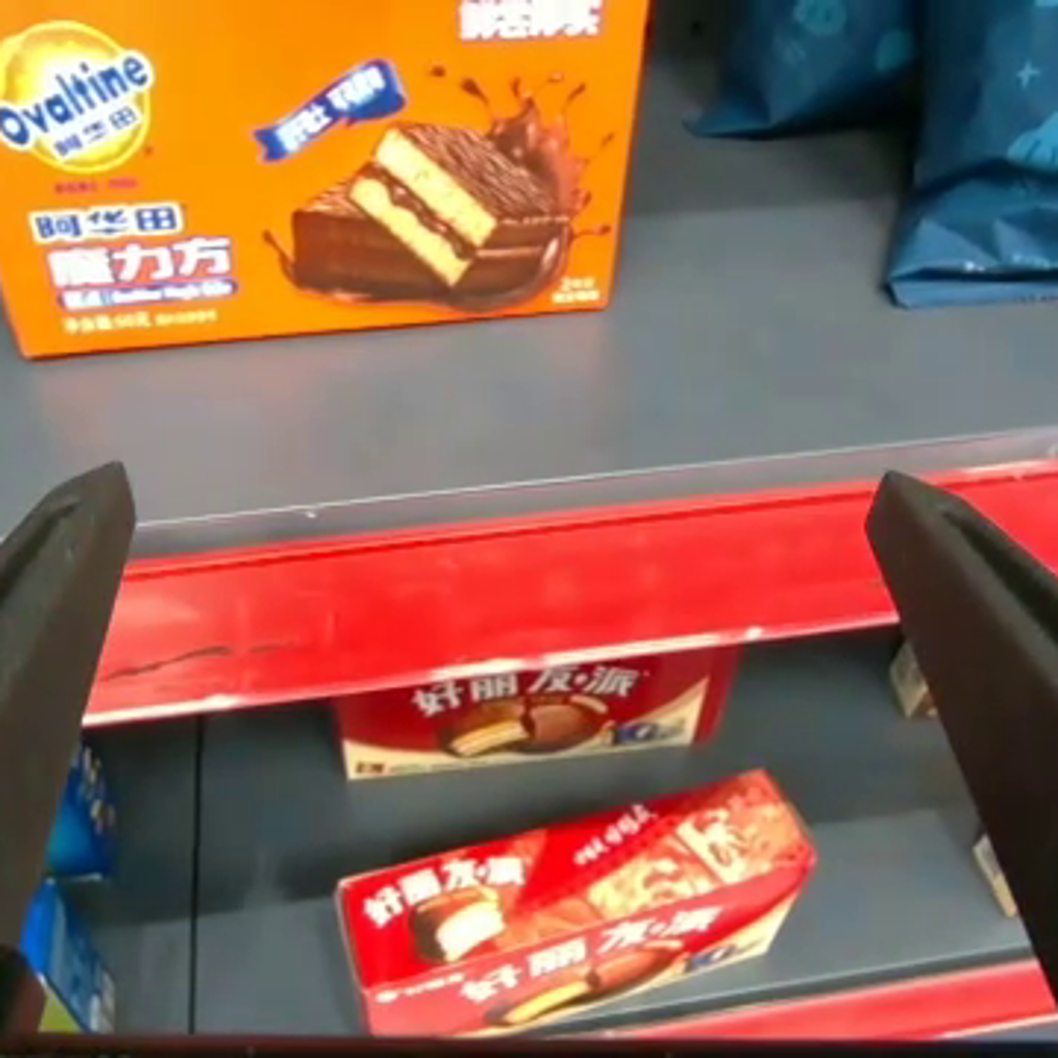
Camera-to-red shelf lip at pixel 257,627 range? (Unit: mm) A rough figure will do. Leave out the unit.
236
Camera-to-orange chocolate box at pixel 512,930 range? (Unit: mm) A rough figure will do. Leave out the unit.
474
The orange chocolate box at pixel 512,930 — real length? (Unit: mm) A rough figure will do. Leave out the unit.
243
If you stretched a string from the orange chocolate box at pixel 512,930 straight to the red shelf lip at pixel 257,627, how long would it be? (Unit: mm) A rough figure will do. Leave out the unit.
305
